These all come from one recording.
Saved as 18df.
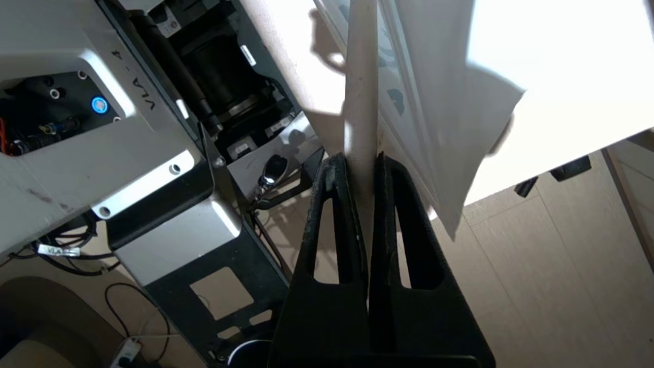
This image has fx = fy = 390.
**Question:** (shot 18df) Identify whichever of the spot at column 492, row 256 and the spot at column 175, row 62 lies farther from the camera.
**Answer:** The spot at column 492, row 256

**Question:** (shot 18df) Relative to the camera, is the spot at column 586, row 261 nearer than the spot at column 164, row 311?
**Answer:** No

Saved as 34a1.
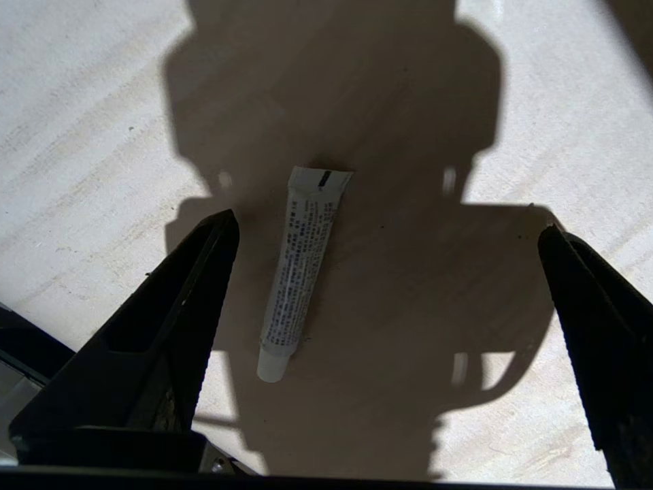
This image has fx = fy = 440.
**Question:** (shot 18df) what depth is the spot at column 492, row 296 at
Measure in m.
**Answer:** Approx. 1.203 m

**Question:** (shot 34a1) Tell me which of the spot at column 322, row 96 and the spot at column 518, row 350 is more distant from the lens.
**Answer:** The spot at column 518, row 350

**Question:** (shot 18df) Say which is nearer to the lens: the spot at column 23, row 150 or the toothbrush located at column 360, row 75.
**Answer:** The toothbrush located at column 360, row 75

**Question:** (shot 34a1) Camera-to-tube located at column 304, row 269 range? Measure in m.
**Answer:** Approx. 0.139 m

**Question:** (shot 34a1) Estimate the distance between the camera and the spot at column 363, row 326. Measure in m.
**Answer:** Approx. 0.151 m

